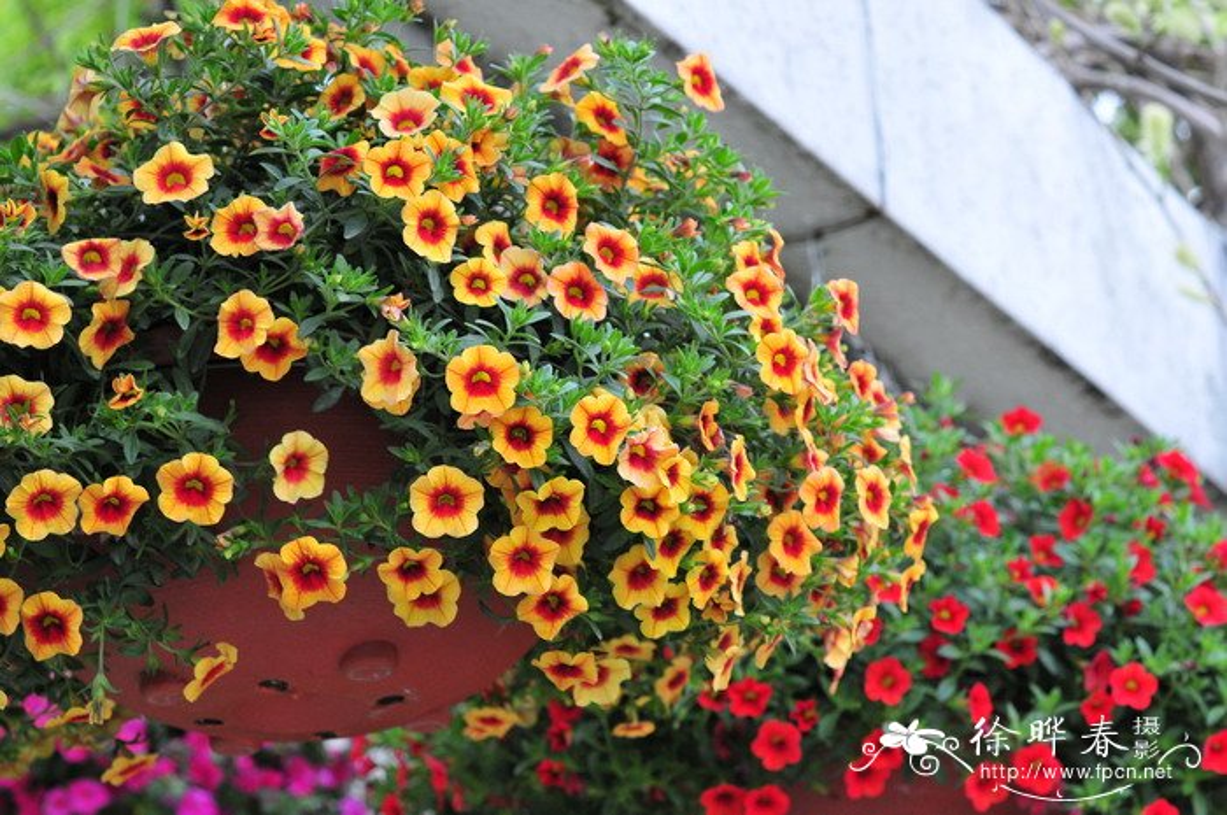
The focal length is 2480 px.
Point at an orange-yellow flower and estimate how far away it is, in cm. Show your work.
Pixel: (390, 374)
Opposite edges: (388, 332), (395, 414)
Apparent size = sqrt((395 - 388)^2 + (414 - 332)^2) = 82 px
Real size: about 2.9 cm
Distance from the camera = focal length * real size / apparent size = 2480 * 2.9 / 82 = 87.7 cm
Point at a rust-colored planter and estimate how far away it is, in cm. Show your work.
Pixel: (332, 638)
Opposite edges: (244, 372), (346, 733)
Apparent size = sqrt((346 - 244)^2 + (733 - 372)^2) = 375 px
Real size: about 14.3 cm
Distance from the camera = focal length * real size / apparent size = 2480 * 14.3 / 375 = 94.6 cm
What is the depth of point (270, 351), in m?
0.891
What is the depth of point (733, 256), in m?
0.995
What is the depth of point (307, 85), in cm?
97.0
